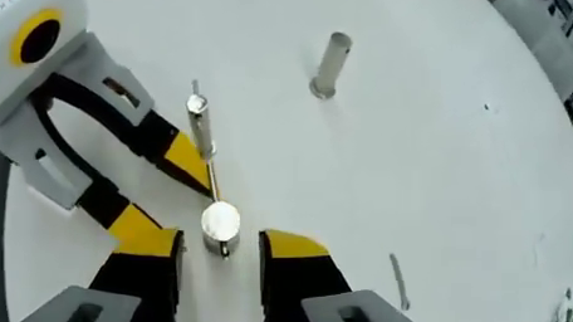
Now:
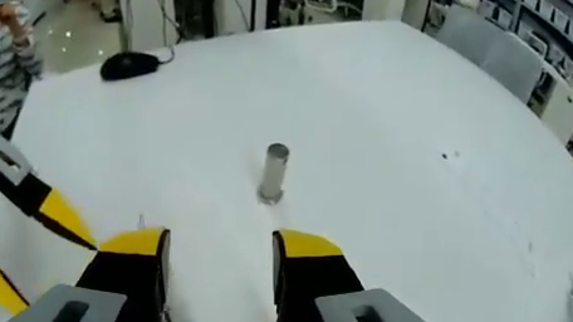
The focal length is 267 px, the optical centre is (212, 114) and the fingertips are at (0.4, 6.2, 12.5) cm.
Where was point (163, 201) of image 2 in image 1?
[215, 80]
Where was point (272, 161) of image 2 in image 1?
[333, 50]
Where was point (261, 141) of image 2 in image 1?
[317, 39]
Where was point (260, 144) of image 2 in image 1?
[317, 39]
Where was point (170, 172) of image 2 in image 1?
[223, 54]
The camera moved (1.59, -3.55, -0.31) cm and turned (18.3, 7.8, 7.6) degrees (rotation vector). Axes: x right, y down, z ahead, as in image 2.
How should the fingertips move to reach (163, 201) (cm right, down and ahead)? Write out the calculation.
In image 1: (215, 80)
Lens distortion: too large to triangulate
Depth by eye ≈ 25.4 cm
Right of the camera ≈ -4.9 cm
Down from the camera ≈ 8.7 cm
From the fingertips = (right, down, depth) - fingertips = (-4.9, 8.7, 25.4) - (0.4, 6.2, 12.5) = (-5.3, 2.5, 12.9) cm
Between the fingers? no
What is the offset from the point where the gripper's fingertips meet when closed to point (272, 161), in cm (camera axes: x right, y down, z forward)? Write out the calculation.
In image 1: (333, 50)
Lens distortion: too large to triangulate
Depth by eye ≈ 21.6 cm
Right of the camera ≈ 5.0 cm
Down from the camera ≈ 3.9 cm
From the fingertips = (right, down, depth) - fingertips = (5.0, 3.9, 21.6) - (0.4, 6.2, 12.5) = (4.6, -2.3, 9.1) cm
Between the fingers? no
